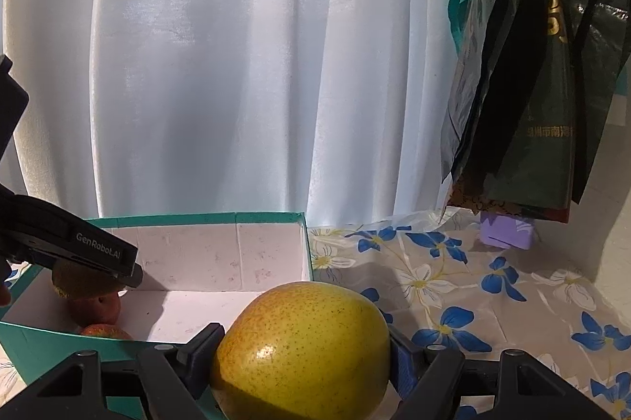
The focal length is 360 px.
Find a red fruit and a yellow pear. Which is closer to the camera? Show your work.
Red fruit: at (102, 309), depth ≈ 34.6 cm
Yellow pear: at (304, 359), depth ≈ 9.6 cm
Comparison: 9.6 < 34.6
Closer: yellow pear
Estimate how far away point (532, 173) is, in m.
0.317
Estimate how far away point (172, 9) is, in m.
0.385
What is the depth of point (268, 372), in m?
0.095
